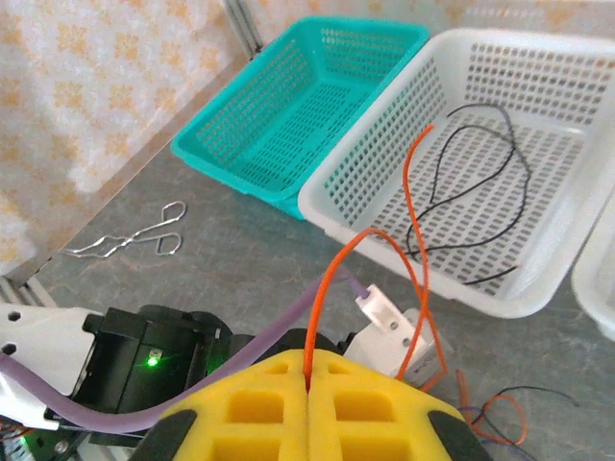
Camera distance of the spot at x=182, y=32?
Maybe 0.782 m.
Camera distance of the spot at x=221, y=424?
Maybe 0.061 m.
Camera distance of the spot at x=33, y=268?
Maybe 0.731 m.
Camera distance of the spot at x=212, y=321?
Maybe 0.257 m.
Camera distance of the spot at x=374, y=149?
Maybe 0.481 m.
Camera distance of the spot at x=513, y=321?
Maybe 0.382 m.
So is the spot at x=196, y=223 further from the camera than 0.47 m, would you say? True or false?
true
